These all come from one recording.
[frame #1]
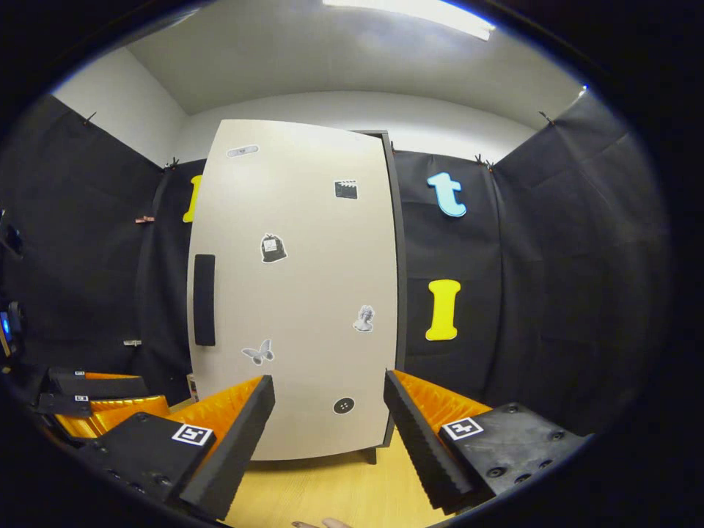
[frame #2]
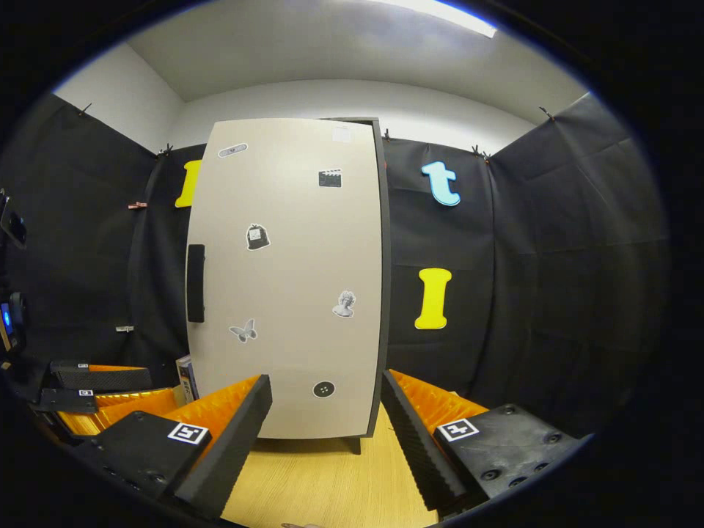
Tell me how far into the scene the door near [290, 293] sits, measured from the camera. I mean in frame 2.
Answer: 0.369 m
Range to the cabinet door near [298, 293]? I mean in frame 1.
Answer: 0.356 m
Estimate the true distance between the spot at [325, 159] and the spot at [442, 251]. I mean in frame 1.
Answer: 0.785 m
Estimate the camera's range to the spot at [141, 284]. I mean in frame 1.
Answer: 0.799 m
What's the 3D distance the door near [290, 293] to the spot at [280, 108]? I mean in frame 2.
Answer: 1.395 m
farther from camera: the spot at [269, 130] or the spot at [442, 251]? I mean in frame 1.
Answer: the spot at [442, 251]
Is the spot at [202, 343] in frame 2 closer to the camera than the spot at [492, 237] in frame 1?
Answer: yes
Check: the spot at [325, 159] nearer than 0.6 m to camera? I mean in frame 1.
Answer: yes
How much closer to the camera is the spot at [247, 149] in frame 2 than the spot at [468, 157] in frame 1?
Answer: 0.787 m
